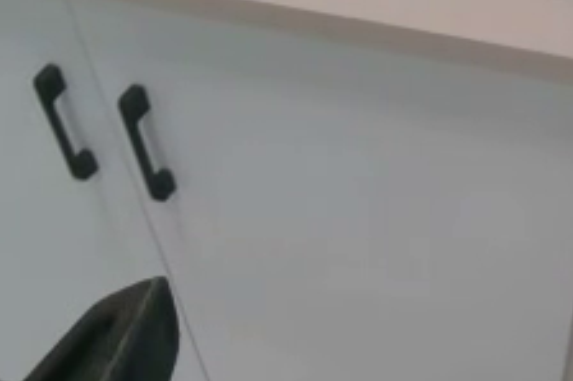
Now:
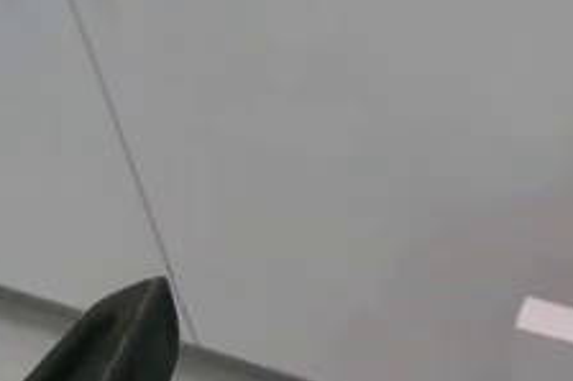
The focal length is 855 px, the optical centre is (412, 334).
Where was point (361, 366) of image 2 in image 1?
out of view
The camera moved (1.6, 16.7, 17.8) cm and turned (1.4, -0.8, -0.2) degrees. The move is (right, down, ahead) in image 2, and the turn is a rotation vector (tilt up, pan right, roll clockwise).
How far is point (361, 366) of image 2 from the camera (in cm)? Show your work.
Match in image 1: out of view, so can't triangulate
Estimated depth ≈ 73.9 cm
